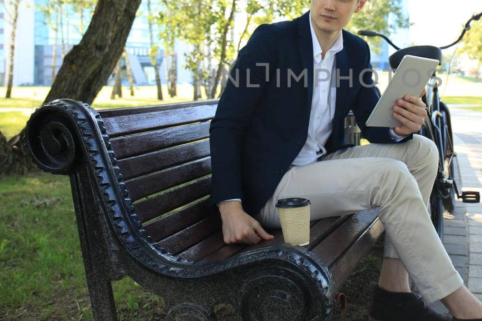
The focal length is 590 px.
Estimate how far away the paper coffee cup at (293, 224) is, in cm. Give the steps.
Opposite edges: (293, 197), (293, 246)
Physical size ≈ 14.6 cm
Size in pixels = 246 - 197 = 49 px
Depth = focal length · physical size / size in pixels = 590 · 14.6 / 49 = 175.8 cm
